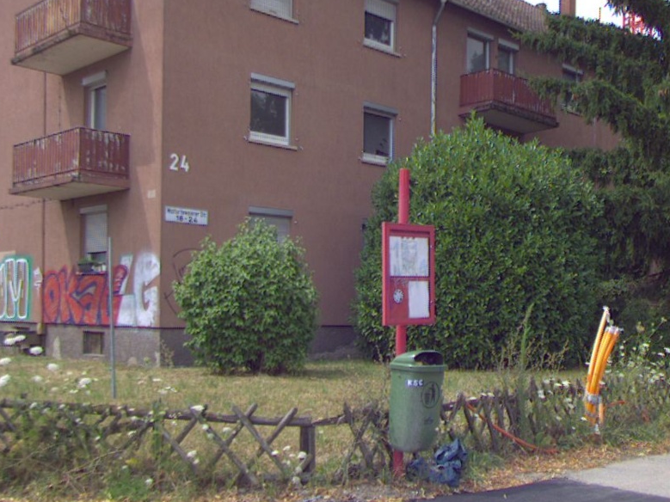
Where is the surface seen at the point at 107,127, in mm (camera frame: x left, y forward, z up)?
(4547, 17613, 2370)

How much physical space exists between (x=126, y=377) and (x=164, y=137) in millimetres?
5606

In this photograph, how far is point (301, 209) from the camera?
1943 centimetres

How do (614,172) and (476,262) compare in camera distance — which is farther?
(614,172)

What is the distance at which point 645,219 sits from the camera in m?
17.7

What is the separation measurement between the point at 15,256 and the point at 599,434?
17408 millimetres

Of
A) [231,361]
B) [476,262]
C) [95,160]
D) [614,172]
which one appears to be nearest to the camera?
[231,361]

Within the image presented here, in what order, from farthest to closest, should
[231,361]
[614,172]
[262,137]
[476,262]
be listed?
[614,172] > [262,137] > [476,262] > [231,361]

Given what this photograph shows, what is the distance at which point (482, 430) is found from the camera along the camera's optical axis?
725cm

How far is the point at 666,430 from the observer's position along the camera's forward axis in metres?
8.64

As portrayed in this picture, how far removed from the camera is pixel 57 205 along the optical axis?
20.3 meters

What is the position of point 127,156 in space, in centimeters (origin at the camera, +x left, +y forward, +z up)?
(423, 1796, 184)

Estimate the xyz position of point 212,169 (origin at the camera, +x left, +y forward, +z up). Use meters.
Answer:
(2.50, 17.83, 1.58)

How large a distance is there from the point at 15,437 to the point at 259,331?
7733mm

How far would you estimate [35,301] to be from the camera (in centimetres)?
2099

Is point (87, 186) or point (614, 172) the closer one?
point (87, 186)

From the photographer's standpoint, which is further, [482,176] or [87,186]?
[87,186]

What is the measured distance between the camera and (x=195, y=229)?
57.5ft

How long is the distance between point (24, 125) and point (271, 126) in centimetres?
604

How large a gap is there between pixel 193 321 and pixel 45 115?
9033 mm

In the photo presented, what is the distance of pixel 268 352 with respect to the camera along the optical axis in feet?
46.2

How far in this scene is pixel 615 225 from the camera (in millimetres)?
19057

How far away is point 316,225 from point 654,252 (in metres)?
7.59
